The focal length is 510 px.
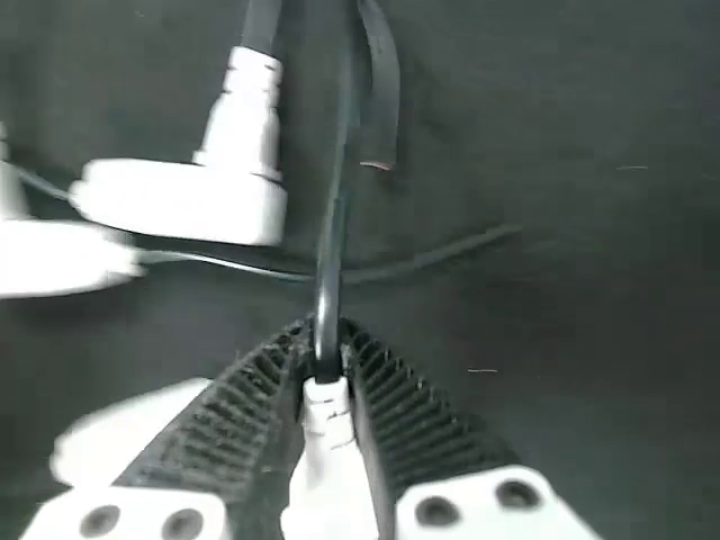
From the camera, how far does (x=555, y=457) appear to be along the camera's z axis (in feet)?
0.586

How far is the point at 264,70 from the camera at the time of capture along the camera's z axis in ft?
0.565

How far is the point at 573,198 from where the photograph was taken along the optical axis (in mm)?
171

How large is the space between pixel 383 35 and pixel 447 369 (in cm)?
11.7

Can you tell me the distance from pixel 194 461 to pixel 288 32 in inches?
5.66

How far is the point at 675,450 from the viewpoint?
175 mm

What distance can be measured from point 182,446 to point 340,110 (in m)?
0.124

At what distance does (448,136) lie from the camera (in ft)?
0.570

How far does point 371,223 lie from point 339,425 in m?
0.080

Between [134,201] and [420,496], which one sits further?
[134,201]

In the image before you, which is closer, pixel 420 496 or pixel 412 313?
pixel 420 496

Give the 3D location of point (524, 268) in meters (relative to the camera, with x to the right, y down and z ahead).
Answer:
(0.058, 0.002, 0.175)

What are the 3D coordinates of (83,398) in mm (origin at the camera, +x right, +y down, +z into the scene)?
(-101, 51, 193)

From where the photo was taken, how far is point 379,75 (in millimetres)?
174

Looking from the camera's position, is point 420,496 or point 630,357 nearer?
point 420,496

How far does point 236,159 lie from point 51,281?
0.070m

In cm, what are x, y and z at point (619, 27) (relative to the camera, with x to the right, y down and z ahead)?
(8.6, -7.6, 16.6)

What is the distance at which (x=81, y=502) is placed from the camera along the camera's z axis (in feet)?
0.244

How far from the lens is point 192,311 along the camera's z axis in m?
0.186

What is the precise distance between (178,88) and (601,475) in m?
0.200

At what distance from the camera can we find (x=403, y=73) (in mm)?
174
